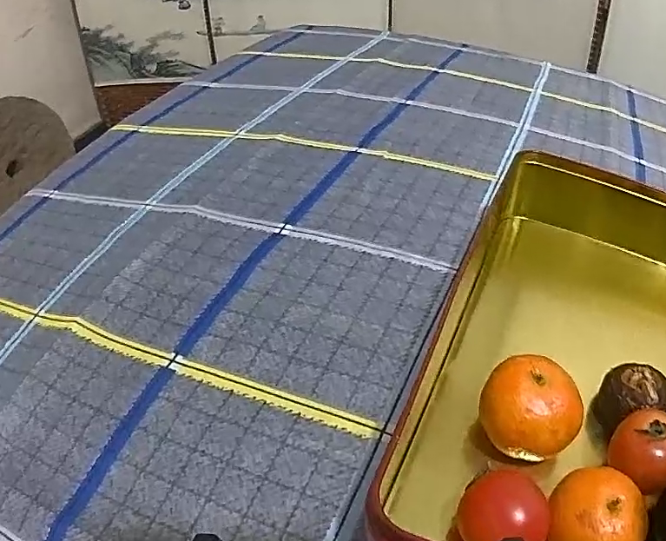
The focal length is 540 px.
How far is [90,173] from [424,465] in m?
0.348

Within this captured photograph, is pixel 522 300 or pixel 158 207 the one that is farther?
pixel 158 207

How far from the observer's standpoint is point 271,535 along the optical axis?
17.2 cm

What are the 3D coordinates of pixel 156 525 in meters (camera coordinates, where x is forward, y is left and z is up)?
(0.175, 0.068, -0.092)

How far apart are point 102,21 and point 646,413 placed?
1717mm

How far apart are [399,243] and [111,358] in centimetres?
16.5

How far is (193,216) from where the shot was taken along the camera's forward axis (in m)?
0.330

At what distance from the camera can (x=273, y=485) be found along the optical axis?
7.37 inches

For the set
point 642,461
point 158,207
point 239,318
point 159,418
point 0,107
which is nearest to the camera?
point 642,461

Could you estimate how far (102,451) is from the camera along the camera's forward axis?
20.1 centimetres

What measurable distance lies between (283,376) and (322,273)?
70 mm

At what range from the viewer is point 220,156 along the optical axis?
393 mm

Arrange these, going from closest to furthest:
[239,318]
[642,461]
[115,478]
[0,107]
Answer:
[642,461] → [115,478] → [239,318] → [0,107]

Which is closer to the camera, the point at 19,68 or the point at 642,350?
the point at 642,350

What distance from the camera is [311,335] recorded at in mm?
246

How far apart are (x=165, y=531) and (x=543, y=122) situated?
0.430 m

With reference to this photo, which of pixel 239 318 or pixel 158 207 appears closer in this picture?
pixel 239 318

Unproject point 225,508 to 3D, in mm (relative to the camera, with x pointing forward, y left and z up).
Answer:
(180, 41, -86)

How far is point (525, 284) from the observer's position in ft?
0.877

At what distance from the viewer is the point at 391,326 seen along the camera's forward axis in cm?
24.8

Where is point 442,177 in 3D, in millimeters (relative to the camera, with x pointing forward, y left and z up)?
(356, -73, 65)

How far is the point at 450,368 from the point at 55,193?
32.9cm

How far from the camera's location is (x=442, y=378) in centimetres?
22.0
